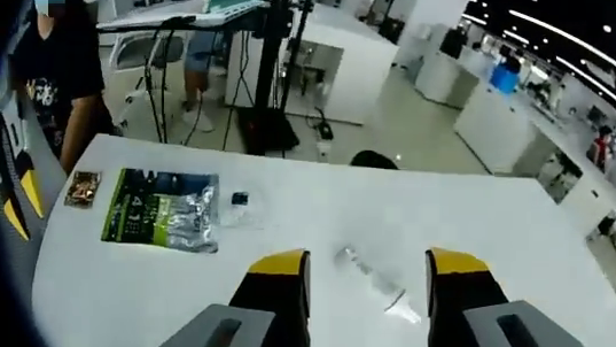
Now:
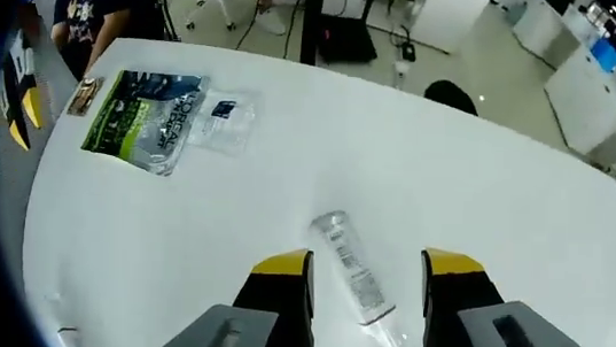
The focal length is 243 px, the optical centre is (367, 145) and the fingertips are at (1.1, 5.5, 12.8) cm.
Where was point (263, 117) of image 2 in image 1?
[272, 201]
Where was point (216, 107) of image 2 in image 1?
[232, 197]
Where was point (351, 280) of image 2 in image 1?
[372, 281]
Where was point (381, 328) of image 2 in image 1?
[402, 305]
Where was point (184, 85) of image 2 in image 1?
[196, 182]
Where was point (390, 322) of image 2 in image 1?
[407, 300]
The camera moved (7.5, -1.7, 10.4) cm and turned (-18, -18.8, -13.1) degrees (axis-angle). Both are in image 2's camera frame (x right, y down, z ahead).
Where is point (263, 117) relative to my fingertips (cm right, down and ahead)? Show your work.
Match in image 1: (272, 201)
Lens distortion: small
With the camera's turn undone = (272, 201) rotated by (18, 18.8, 13.1) degrees = (356, 110)
Disparity in x = 356 − 263 = 93 px
Pixels from centre = 356 − 367 = -11 px
Depth = (focal length × move right − pixels from centre × move ahead) ÷ disparity = (243 × 7.5 − (-11) × 10.4) ÷ 93 = (1822.5 − (-114.4)) ÷ 93 = 1936.9 ÷ 93 = 20.8 cm
Right of the camera ≈ -9.6 cm
Down from the camera ≈ -2.5 cm
Offset = (right, down, depth) − fingertips = (-9.6, -2.5, 20.8) − (1.1, 5.5, 12.8) = (-10.7, -8.0, 8.0) cm
Would the fingertips close on that exact spot? no
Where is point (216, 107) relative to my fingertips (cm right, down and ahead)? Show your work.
Match in image 1: (232, 197)
Lens distortion: noticeable, but triangulation still works here
With the camera's turn undone = (232, 197) rotated by (18, 18.8, 13.1) degrees = (324, 98)
Disparity in x = 324 − 216 = 108 px
Pixels from centre = 324 − 367 = -43 px
Depth = (focal length × move right − pixels from centre × move ahead) ÷ disparity = (243 × 7.5 − (-43) × 10.4) ÷ 108 = (1822.5 − (-447.2)) ÷ 108 = 2269.7 ÷ 108 = 21.0 cm
Right of the camera ≈ -15.4 cm
Down from the camera ≈ -3.9 cm
Offset = (right, down, depth) − fingertips = (-15.4, -3.9, 21.0) − (1.1, 5.5, 12.8) = (-16.5, -9.4, 8.2) cm
Would the fingertips close on that exact spot? no
